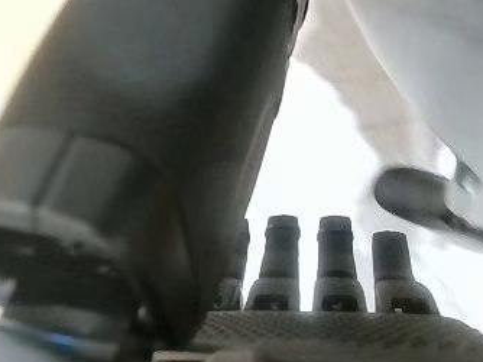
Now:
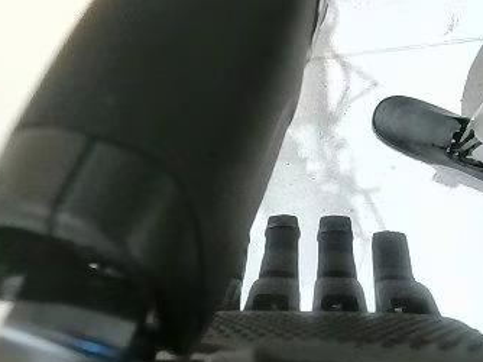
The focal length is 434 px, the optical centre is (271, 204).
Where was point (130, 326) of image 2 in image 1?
on the gripper
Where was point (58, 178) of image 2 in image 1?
on the gripper
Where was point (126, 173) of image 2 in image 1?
on the gripper
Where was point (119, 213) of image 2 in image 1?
on the gripper
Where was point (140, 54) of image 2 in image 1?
on the gripper
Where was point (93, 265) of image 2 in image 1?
on the gripper
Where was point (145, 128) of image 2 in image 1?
on the gripper
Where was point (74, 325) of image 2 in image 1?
on the gripper
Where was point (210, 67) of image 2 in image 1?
on the gripper
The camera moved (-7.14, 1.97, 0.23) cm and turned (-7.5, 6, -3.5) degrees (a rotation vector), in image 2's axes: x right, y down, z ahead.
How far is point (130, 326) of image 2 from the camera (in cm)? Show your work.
In image 1: it moves with the camera, so can't triangulate
Depth ≈ 5.7 cm
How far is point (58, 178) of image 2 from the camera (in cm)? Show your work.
In image 1: it moves with the camera, so can't triangulate
Depth ≈ 5.1 cm
